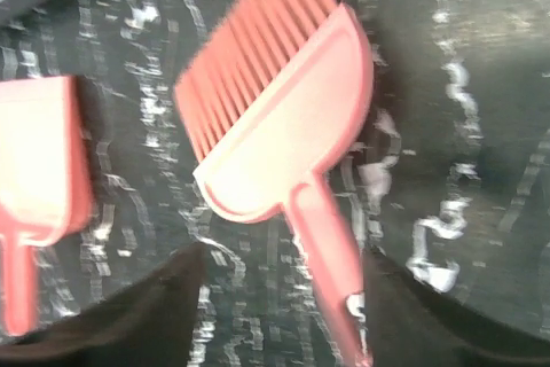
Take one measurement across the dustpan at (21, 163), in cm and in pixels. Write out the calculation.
Physical size ~ 17.3 cm
Edges: (12, 81), (36, 294)
Size in the image = sqrt((36 - 12)**2 + (294 - 81)**2) = 214 px
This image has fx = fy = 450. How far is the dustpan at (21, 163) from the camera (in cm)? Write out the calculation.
Depth = focal length * physical size / size in the image = 450 * 17.3 / 214 = 36.4 cm
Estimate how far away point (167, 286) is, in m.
0.105
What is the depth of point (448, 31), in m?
0.204
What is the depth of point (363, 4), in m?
0.218
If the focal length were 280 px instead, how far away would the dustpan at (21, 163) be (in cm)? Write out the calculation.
Depth = focal length * physical size / size in the image = 280 * 17.3 / 214 = 22.6 cm
